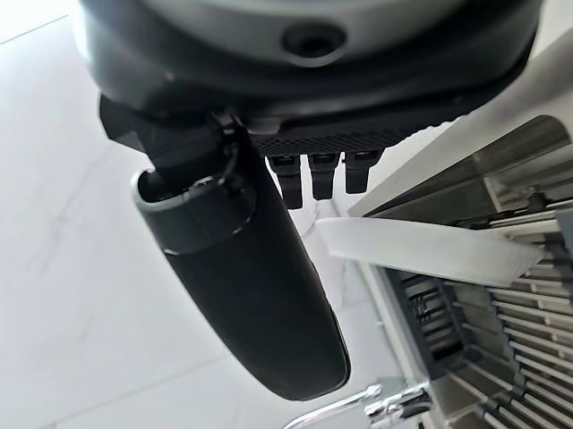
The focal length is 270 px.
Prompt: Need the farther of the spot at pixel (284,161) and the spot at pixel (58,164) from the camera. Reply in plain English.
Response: That would be the spot at pixel (58,164).

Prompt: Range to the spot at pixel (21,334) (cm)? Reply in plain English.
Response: Roughly 50.4 centimeters from the viewpoint.

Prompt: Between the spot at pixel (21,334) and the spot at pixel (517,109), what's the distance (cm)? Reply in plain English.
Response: Best guess: 76.6 centimeters.

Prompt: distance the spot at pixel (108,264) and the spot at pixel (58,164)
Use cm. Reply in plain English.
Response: Around 23.1 centimeters, point to point.

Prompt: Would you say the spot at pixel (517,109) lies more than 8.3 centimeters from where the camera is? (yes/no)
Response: Yes.

